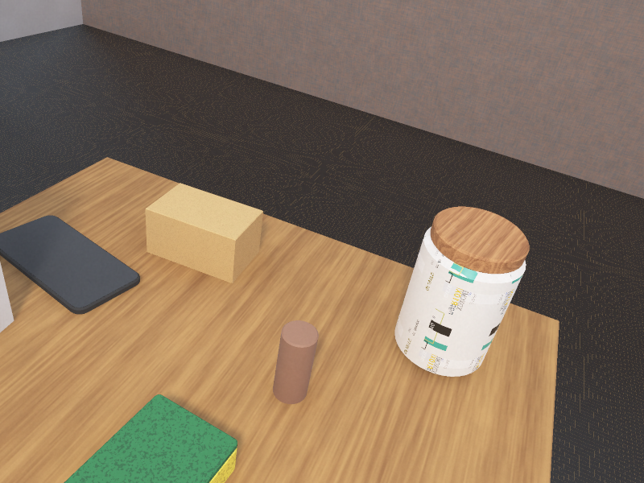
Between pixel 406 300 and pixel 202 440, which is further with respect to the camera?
pixel 406 300

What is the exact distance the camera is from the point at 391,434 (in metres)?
0.446

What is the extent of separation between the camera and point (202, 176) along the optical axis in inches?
99.58

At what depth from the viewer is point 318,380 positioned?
1.578 feet

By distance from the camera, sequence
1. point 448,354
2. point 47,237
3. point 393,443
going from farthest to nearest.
point 47,237, point 448,354, point 393,443

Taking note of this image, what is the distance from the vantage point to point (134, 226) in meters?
0.624

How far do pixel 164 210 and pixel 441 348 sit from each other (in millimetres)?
306

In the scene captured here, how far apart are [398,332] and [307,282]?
120mm

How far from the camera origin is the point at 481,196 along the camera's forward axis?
279.9 cm

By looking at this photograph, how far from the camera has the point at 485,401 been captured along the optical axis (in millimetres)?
490

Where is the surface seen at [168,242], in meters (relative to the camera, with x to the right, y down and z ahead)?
(-0.161, 0.001, 0.570)

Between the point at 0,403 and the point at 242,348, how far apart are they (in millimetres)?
193

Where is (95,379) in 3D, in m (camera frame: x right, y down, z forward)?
(-0.186, 0.113, 0.446)

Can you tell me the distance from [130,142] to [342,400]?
2511 millimetres

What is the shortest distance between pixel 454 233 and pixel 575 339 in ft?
5.816

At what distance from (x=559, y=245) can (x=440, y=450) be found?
2.307 metres

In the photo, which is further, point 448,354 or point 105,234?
point 105,234

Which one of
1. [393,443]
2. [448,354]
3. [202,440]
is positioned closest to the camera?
[202,440]

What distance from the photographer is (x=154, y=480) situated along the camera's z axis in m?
0.350

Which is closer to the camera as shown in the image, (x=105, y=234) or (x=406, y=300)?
(x=406, y=300)

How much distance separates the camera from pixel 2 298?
1.507ft

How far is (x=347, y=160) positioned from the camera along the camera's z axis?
289.7 cm

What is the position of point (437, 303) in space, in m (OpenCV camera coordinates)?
(0.098, 0.052, 0.463)
